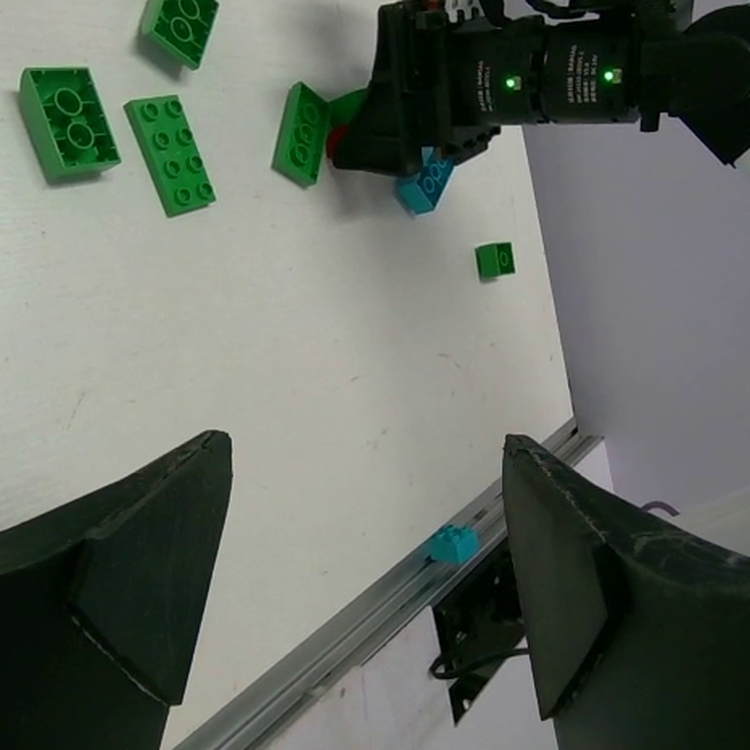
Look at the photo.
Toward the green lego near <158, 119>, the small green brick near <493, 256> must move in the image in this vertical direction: up.
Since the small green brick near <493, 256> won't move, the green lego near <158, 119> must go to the right in the image to meet it.
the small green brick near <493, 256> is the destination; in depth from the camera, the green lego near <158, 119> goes farther
